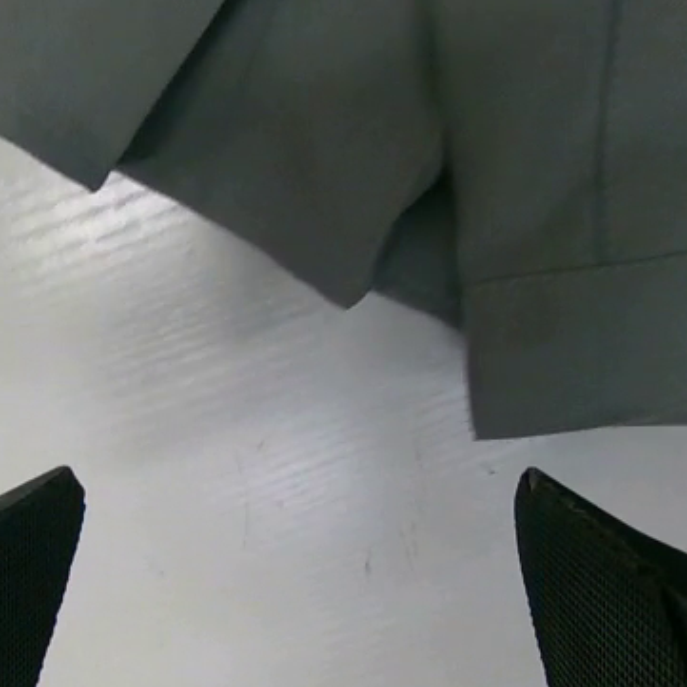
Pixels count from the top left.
Relative to the gripper, the fabric at pixel 630,155 is on the right.
To be level with the fabric at pixel 630,155, the gripper must still advance 6 cm.
